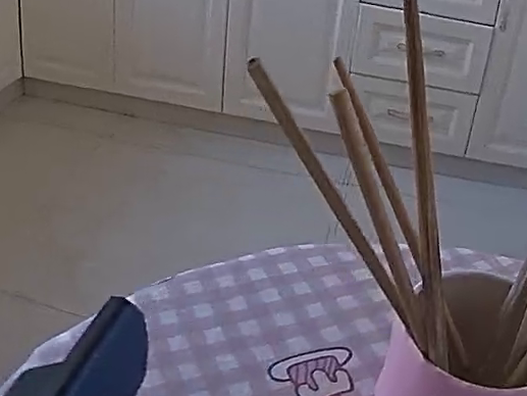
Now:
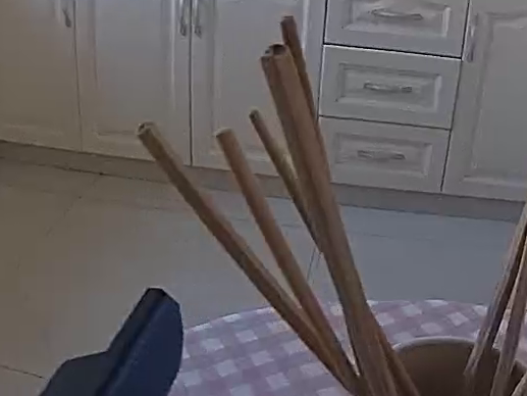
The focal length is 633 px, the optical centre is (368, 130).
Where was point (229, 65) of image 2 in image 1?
[265, 16]
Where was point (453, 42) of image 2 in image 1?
[487, 10]
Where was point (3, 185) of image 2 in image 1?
[34, 122]
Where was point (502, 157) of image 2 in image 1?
out of view
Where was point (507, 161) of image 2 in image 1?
out of view
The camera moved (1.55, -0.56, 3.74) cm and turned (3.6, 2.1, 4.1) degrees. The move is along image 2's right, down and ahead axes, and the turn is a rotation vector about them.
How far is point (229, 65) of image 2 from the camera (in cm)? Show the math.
In image 1: (265, 16)
Lens distortion: small
Without the rotation = (265, 16) rotated by (-3.6, -2.1, -4.1) degrees = (236, 64)
Shift in x = 236 - 229 = 7 px, too small to triangulate
Depth ≈ 185.8 cm
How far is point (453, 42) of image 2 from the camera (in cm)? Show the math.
In image 1: (487, 10)
Lens distortion: small
Without the rotation = (487, 10) rotated by (-3.6, -2.1, -4.1) degrees = (455, 44)
Shift in x = 455 - 453 = 2 px, too small to triangulate
Depth ≈ 179.7 cm
